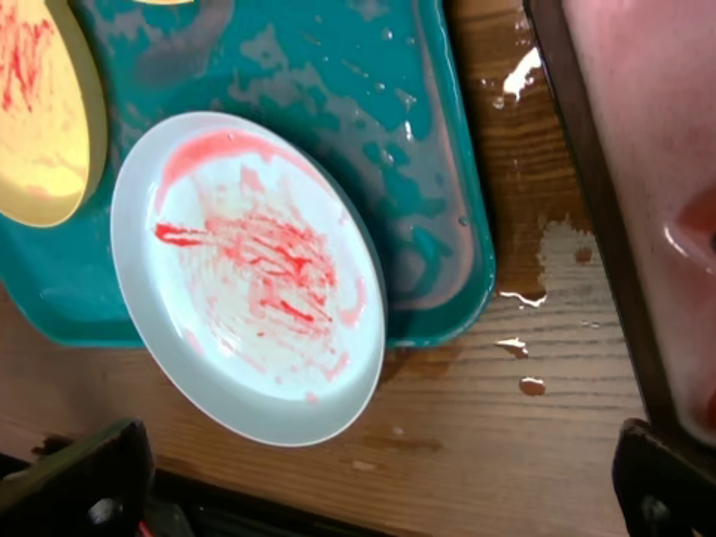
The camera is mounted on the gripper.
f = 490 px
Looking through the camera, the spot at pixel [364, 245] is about 21.5 cm away.
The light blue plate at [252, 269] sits 26.9 cm from the camera.
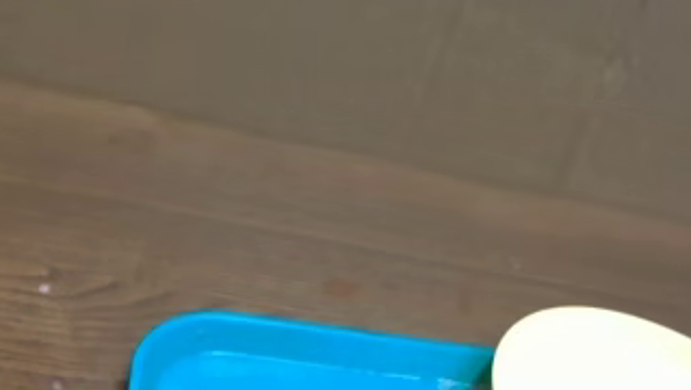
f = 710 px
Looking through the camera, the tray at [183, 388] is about 32.1 cm away.
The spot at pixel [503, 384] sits 35.0 cm from the camera.
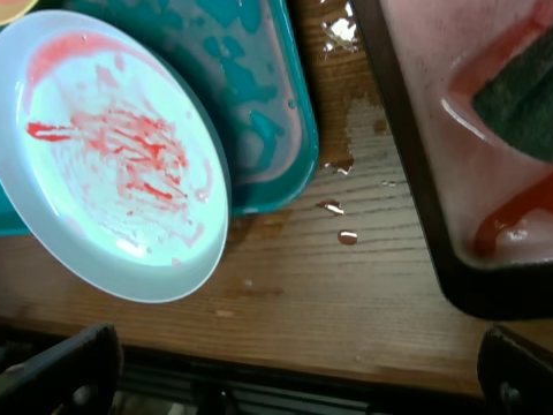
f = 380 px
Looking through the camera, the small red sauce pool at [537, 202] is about 17.6 cm away.
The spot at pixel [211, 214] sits 24.1 cm from the camera.
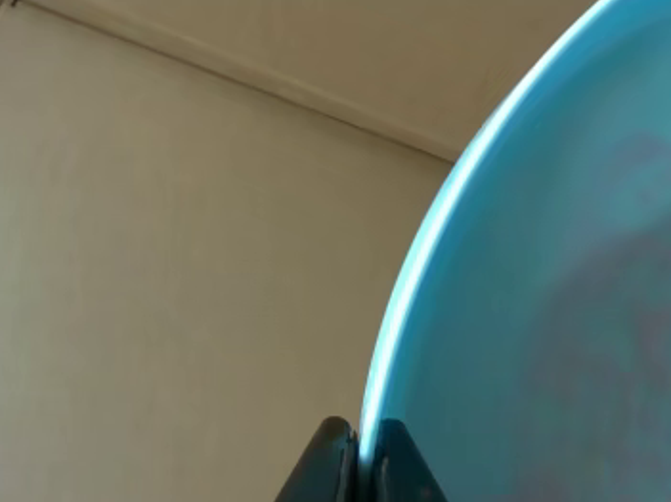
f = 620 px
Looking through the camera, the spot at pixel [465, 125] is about 77.4 cm away.
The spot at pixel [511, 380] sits 11.2 cm from the camera.
